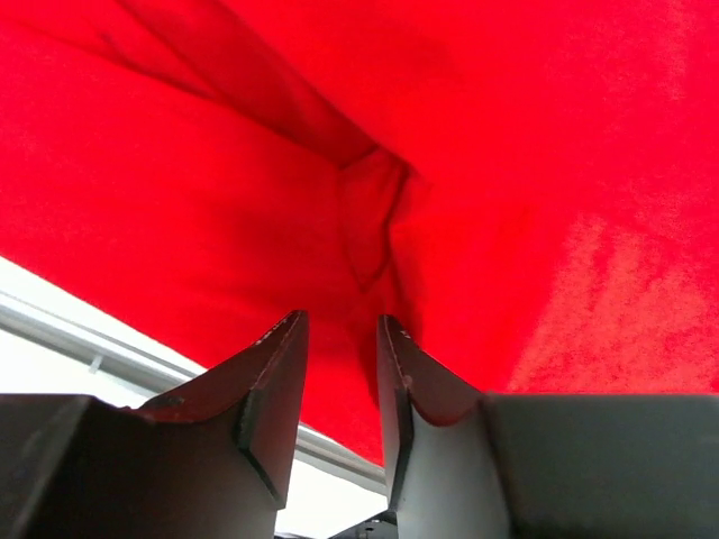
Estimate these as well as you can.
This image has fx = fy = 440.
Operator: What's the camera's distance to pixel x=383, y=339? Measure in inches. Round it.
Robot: 5 inches or so.
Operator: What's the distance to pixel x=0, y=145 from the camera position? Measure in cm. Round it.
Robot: About 14 centimeters.
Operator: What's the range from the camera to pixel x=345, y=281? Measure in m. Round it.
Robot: Somewhere near 0.16 meters.
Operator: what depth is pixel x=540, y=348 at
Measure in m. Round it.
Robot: 0.17 meters from the camera.
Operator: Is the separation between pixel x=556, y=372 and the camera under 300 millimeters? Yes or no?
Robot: yes
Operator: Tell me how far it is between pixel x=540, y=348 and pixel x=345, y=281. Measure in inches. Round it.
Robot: It's about 3 inches.
